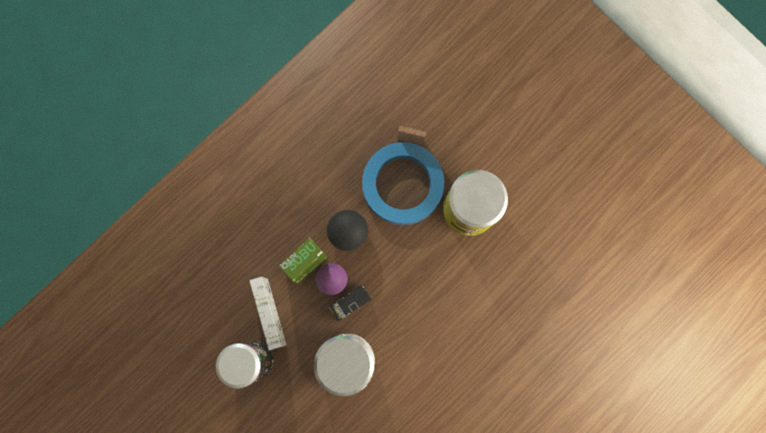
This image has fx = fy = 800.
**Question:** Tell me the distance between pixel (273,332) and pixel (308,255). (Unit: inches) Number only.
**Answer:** 4

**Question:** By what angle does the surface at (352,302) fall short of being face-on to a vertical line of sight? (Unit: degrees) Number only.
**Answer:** 1

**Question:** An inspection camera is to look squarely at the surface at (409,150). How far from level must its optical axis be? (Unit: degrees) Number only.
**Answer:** 90

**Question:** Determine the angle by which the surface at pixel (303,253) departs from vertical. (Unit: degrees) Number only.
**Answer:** 90

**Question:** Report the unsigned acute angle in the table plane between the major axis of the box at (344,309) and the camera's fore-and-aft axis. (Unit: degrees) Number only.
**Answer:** 56

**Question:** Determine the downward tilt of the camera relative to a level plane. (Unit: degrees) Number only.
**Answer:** 83

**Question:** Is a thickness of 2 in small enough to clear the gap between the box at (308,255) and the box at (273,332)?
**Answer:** No.

